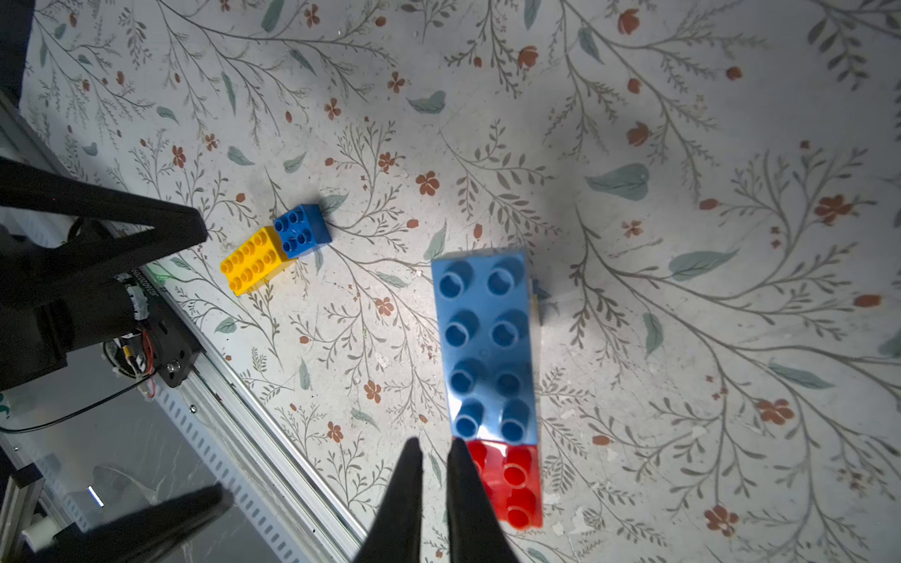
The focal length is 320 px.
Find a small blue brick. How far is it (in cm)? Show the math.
Location: (480, 284)
Edge pixels: (478, 255), (496, 441)
Size in pixels = sqrt((496 - 478)**2 + (441 - 255)**2) = 187 px
Actual size ~ 6.2 cm
Distance = focal length * actual size / size in pixels = 320 * 6.2 / 187 = 10.6 cm
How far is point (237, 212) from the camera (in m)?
0.29
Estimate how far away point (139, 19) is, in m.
0.29
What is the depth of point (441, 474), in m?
0.26
